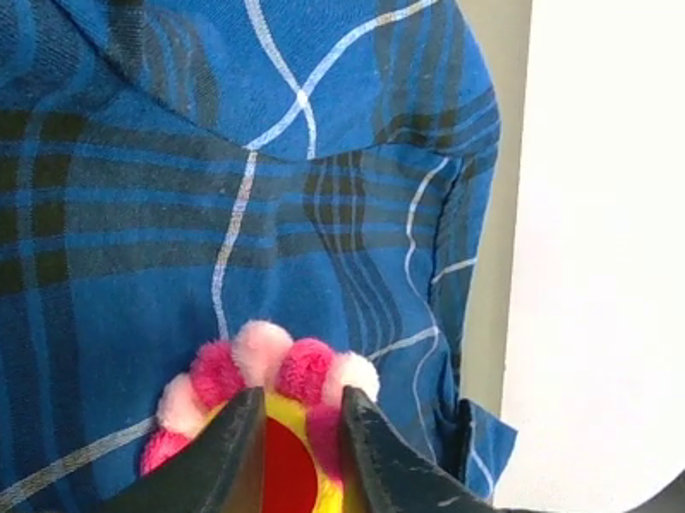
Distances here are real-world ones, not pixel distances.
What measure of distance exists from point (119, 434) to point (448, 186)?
172 millimetres

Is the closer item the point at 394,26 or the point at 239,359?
the point at 239,359

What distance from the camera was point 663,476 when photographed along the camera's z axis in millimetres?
422

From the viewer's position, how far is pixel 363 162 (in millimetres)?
230

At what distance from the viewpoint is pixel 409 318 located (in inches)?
9.71

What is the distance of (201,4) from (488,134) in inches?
5.73

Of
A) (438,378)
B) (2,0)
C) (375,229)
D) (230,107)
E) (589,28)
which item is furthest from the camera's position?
(589,28)

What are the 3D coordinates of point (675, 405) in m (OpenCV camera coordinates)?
(0.204, 0.092, 0.417)

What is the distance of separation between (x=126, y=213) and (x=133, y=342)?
2.7cm

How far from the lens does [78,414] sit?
126 millimetres

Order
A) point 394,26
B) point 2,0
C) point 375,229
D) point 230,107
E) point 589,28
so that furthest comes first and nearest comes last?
point 589,28 > point 375,229 > point 394,26 > point 230,107 > point 2,0

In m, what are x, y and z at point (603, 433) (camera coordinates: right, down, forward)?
(0.168, 0.115, 0.436)

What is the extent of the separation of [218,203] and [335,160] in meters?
0.059

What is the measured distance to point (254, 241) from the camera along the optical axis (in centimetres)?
16.7

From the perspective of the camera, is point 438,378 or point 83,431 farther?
point 438,378

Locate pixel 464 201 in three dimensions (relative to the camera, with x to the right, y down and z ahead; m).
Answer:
(0.049, -0.022, 0.278)

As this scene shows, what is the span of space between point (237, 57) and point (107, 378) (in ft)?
0.235

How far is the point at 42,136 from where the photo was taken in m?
0.113

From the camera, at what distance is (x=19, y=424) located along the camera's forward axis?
0.374ft

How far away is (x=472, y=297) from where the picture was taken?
1.188ft

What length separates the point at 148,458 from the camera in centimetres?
13.9
